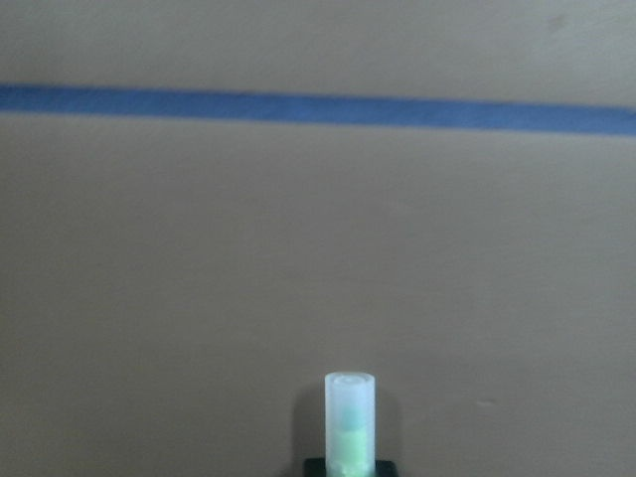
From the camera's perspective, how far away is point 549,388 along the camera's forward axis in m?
0.157

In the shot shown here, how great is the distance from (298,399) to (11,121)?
0.139 metres

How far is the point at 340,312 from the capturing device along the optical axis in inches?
6.23

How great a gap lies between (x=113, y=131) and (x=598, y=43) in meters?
0.170

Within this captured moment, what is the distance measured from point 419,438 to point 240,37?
5.94 inches

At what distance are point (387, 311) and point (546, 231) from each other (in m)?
0.061

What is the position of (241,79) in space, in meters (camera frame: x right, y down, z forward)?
(-0.026, -0.056, 0.160)

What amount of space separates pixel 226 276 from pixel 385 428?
7.5cm

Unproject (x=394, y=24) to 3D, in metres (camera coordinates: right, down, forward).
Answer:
(0.026, -0.075, 0.159)

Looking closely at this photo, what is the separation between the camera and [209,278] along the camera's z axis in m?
0.159

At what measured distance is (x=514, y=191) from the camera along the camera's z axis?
15.8cm

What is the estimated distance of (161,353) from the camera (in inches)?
6.24

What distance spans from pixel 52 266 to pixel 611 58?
0.676 feet

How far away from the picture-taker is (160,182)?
0.160 m

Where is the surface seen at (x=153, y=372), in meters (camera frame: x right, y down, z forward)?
(-0.057, 0.045, 0.158)

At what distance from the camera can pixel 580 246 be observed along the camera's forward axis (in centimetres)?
15.8

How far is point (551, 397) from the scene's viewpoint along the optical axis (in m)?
0.157

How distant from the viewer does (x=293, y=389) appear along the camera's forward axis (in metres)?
0.158
